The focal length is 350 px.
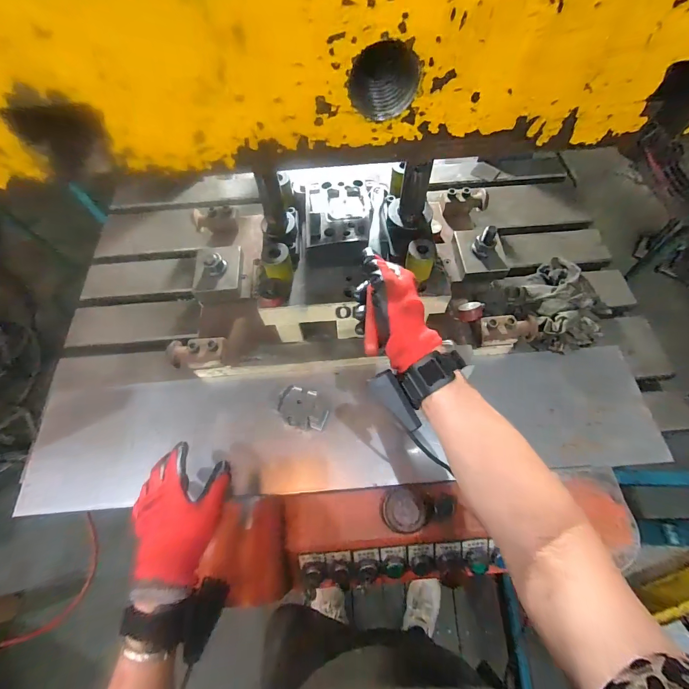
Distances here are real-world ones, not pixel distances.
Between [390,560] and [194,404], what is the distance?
390 millimetres

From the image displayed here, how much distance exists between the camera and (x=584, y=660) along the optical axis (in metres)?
0.211

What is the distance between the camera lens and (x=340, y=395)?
1.896ft

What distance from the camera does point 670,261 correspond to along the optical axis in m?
1.946

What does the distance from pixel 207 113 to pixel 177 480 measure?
38.7 cm

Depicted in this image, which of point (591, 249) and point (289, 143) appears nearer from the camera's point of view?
point (289, 143)

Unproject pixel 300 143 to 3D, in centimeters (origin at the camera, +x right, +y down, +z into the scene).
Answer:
(-2.2, -10.2, 17.6)

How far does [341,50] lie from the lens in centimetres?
14.2

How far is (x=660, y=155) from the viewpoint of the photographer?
3.535ft

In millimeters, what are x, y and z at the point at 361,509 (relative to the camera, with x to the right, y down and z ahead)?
(25, 244, 515)

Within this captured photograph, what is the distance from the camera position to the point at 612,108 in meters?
0.170

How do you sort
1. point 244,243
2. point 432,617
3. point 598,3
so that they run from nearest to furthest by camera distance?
1. point 598,3
2. point 244,243
3. point 432,617

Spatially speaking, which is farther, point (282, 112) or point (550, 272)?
point (550, 272)

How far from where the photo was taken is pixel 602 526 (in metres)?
0.464

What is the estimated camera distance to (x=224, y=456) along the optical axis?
54.7 centimetres

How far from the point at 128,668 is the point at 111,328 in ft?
1.725

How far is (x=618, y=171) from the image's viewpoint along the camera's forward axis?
164.2 centimetres

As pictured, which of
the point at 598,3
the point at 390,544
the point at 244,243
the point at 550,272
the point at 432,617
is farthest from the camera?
the point at 432,617

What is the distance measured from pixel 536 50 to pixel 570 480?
0.527m

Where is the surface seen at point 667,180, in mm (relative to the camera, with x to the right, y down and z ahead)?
(1005, -509, 1079)

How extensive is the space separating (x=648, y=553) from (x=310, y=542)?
71.8 cm

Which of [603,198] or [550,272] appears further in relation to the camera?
[603,198]

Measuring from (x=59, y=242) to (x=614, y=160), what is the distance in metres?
2.689
